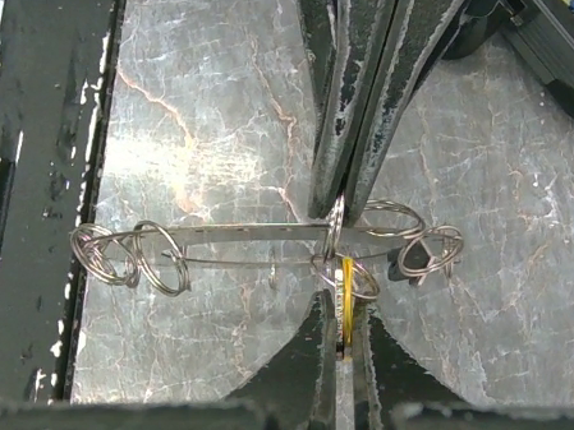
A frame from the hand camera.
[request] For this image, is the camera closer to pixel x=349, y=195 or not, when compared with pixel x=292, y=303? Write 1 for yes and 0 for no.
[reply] 1
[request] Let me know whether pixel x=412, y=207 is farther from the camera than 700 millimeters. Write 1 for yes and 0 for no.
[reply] 0
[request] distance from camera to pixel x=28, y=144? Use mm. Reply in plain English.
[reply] In camera coordinates, pixel x=28, y=144 has a depth of 346 millimeters.
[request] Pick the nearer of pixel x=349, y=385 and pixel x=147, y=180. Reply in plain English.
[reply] Looking at pixel x=349, y=385 and pixel x=147, y=180, what sits nearer the lens is pixel x=349, y=385.
